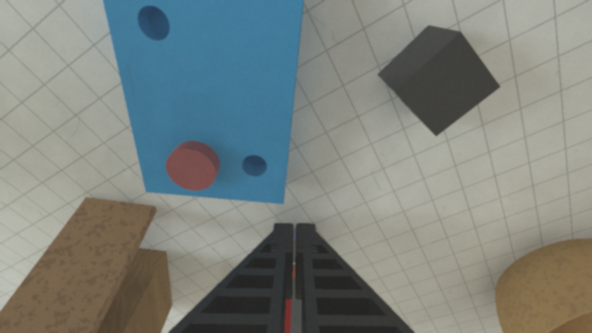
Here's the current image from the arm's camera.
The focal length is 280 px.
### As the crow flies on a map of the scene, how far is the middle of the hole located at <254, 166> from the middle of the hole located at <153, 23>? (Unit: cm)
7.0

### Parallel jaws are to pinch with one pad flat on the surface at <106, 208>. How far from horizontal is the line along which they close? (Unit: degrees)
14

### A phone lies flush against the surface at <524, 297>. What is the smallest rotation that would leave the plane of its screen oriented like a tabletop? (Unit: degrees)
80

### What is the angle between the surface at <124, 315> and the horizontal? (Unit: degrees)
90

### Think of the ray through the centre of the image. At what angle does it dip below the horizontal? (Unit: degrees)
59

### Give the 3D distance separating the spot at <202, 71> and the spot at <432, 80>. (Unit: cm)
9.0

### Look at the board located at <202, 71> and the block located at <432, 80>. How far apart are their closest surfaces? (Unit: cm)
3.8

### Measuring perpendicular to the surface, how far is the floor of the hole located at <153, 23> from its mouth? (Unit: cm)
0.8

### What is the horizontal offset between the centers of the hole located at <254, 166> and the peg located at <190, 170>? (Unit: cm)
2.8

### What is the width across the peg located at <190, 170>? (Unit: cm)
2.3

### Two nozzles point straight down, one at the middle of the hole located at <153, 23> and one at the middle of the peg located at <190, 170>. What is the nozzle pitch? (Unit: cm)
6.0

